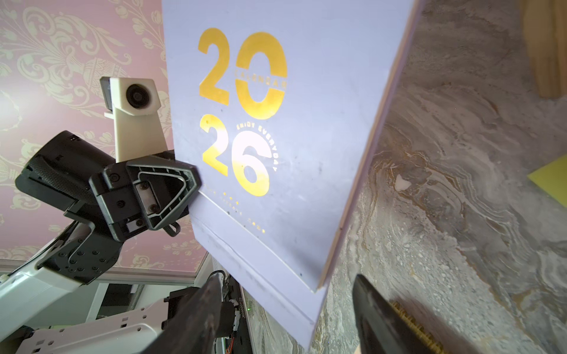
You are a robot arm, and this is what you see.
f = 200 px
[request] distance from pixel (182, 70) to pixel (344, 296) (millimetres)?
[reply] 305 mm
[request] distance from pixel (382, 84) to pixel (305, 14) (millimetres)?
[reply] 39 mm
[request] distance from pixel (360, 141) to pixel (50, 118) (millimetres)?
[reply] 654 mm
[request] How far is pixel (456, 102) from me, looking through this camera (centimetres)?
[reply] 23.4 cm
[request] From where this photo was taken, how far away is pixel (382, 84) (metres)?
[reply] 0.065 m
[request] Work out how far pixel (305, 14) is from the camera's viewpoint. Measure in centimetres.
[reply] 7.5 cm
